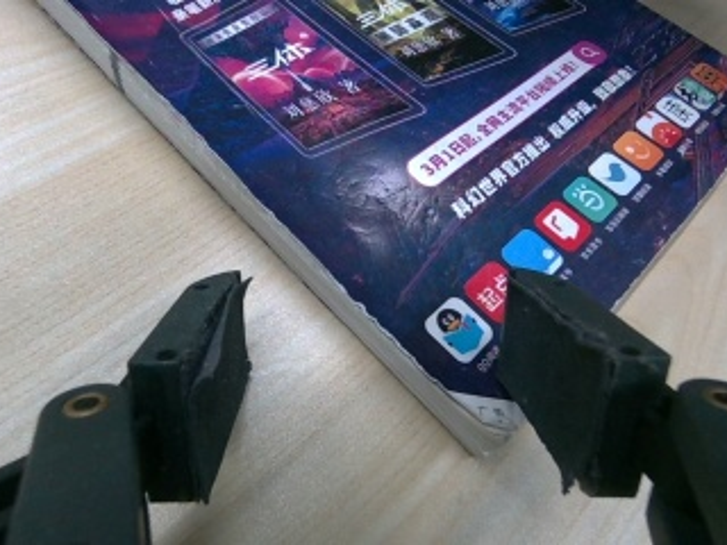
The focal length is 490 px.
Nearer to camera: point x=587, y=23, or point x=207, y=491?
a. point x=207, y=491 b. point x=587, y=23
a. point x=207, y=491
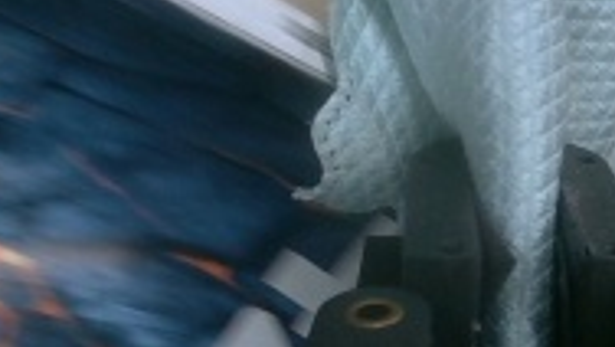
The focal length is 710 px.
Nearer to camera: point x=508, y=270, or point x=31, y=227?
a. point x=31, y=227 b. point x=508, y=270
b. point x=508, y=270
